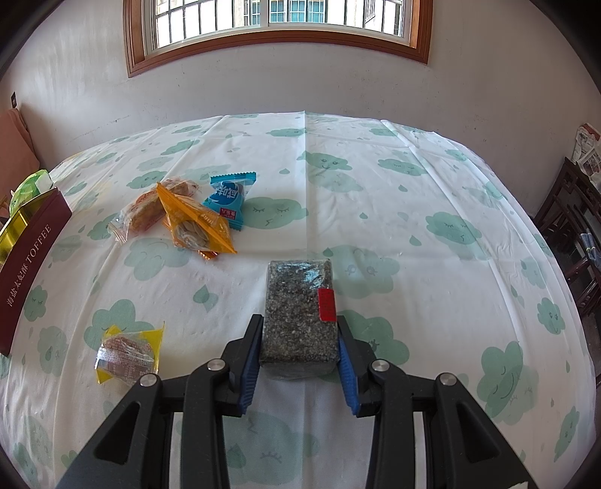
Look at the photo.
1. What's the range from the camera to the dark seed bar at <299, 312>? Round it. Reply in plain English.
It's roughly 4in from the lens.
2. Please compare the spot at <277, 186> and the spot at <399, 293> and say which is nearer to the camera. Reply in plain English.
The spot at <399, 293> sits closer.
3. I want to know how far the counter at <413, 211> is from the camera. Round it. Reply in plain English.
The counter at <413, 211> sits about 8in away.
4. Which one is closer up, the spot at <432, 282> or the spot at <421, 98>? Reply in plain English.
The spot at <432, 282> is nearer.
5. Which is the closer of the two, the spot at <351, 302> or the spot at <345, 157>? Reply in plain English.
The closer one is the spot at <351, 302>.
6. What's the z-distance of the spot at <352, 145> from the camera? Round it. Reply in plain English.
It's 12in away.
